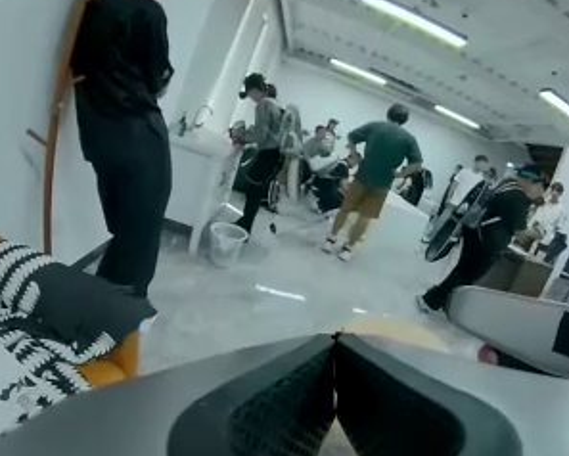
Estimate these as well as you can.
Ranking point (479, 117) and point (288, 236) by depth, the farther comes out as point (479, 117).
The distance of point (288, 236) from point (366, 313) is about 1.28 metres.
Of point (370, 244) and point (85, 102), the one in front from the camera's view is point (85, 102).
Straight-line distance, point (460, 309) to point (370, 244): 3.49 metres.
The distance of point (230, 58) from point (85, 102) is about 2.88 metres.
